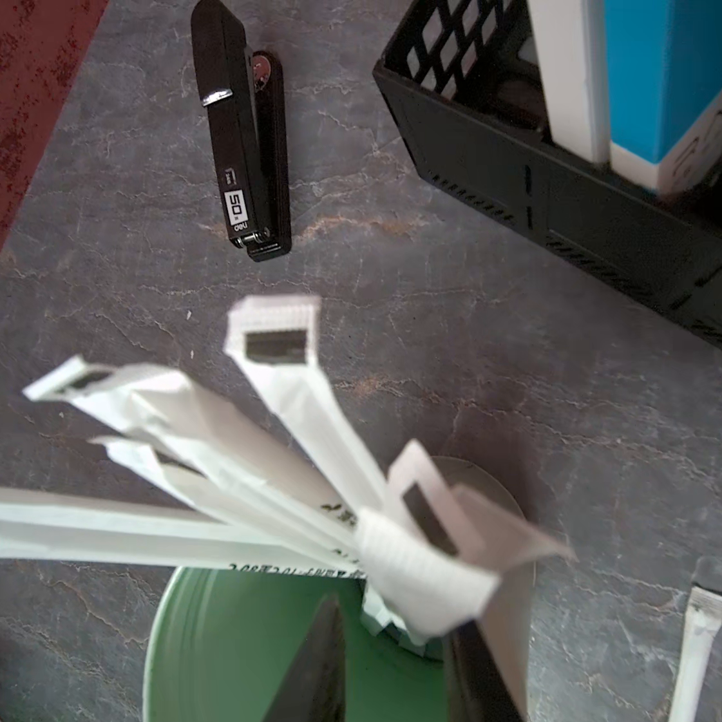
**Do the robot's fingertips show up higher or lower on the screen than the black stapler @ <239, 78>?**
lower

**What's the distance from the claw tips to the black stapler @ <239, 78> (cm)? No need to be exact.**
31 cm

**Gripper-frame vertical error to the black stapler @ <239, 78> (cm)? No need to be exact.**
up by 12 cm

